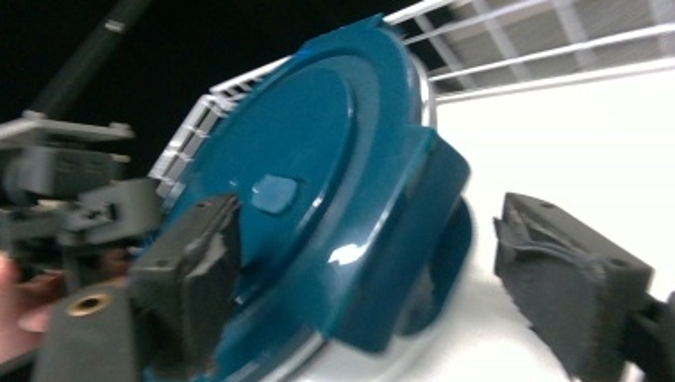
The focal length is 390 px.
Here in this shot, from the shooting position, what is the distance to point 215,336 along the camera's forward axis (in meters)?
0.081

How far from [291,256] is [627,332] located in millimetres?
98

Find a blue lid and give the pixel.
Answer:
(290, 188)

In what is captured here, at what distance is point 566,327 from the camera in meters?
0.075

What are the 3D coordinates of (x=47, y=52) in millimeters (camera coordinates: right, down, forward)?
(-474, -226, 631)

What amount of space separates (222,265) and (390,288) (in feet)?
0.189

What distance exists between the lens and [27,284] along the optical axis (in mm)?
233

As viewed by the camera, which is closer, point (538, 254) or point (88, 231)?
point (538, 254)

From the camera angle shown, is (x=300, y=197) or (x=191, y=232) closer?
(x=191, y=232)

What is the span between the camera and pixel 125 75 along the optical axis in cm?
65.8

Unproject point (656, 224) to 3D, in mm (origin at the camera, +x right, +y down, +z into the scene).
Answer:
(187, 19, 226)

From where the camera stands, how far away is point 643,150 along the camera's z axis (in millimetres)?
251

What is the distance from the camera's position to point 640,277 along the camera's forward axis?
0.212 ft

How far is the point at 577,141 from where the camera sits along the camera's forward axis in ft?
0.940

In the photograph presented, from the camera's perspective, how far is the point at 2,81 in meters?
0.611

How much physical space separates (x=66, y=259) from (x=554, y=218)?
9.54 inches

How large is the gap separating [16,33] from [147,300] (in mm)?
762
